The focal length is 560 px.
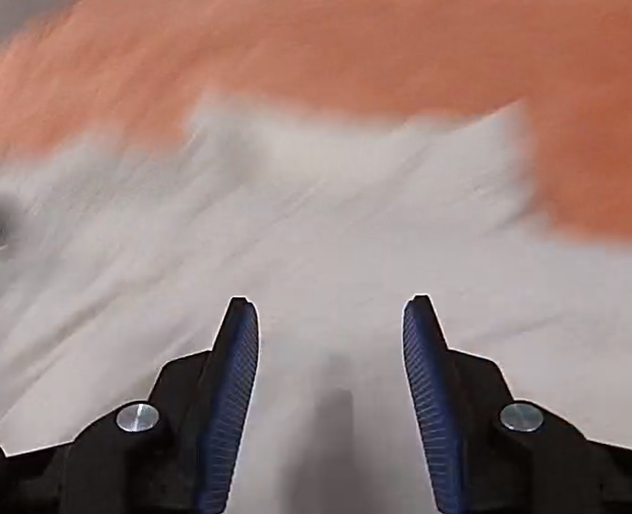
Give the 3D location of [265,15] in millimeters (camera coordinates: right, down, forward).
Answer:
(-58, -265, 581)

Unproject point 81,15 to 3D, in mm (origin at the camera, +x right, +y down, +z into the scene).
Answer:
(-335, -327, 688)

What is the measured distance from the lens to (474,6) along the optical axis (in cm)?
53.2

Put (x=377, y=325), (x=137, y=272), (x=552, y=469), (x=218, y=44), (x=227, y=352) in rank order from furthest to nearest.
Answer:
(x=218, y=44) > (x=137, y=272) > (x=377, y=325) > (x=227, y=352) > (x=552, y=469)

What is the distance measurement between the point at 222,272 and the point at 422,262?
0.308ft

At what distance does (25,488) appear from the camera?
0.248 feet

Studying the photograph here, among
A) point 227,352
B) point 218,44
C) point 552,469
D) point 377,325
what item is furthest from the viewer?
point 218,44

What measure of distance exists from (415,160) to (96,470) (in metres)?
0.255

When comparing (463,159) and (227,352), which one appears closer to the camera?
(227,352)

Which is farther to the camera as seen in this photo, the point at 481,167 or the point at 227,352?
the point at 481,167

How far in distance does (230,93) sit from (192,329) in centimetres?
28.4

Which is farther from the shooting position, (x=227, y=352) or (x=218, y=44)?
(x=218, y=44)

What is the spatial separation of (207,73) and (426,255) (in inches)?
13.15

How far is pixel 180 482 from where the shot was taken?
7.9cm

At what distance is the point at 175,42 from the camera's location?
566 mm

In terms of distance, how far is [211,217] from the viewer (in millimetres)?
294

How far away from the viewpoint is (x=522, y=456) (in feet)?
0.258

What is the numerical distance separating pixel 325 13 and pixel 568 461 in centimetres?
57.0

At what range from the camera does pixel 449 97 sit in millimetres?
415

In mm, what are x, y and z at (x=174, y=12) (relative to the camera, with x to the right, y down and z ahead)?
(-180, -299, 637)

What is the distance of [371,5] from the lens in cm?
56.5

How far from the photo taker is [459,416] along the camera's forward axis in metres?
0.090

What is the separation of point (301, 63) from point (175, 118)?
12.8cm
